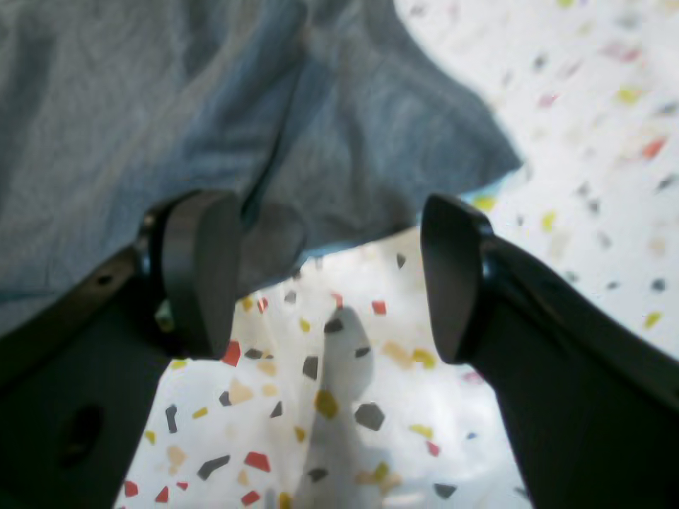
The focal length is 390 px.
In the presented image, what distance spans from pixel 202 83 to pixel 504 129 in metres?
0.186

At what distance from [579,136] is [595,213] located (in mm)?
43

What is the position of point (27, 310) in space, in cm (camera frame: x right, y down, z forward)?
(-19.5, 3.5, 23.4)

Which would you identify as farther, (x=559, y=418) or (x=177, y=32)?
(x=177, y=32)

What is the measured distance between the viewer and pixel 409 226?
0.708 feet

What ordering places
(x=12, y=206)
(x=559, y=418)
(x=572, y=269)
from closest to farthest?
(x=559, y=418), (x=572, y=269), (x=12, y=206)

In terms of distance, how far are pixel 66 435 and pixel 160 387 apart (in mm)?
173

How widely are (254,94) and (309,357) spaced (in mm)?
161

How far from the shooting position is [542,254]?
20.4 cm

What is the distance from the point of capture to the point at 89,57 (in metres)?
0.266

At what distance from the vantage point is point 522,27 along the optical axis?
0.757 ft

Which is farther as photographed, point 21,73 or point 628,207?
point 21,73

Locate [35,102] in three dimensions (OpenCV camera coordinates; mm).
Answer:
(-215, -108, 265)

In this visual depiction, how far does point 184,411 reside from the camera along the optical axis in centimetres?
21.2

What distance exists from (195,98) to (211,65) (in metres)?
0.027

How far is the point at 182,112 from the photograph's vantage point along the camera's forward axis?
0.241 meters

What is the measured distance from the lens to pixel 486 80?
0.228 metres

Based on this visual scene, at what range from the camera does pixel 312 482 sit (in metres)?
0.196

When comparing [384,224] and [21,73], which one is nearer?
[384,224]

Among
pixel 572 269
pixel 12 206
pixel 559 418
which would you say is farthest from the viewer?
pixel 12 206

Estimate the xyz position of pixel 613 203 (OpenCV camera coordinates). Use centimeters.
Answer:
(14.0, -2.6, 20.3)

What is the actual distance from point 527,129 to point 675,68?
3.21 inches

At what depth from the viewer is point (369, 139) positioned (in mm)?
229
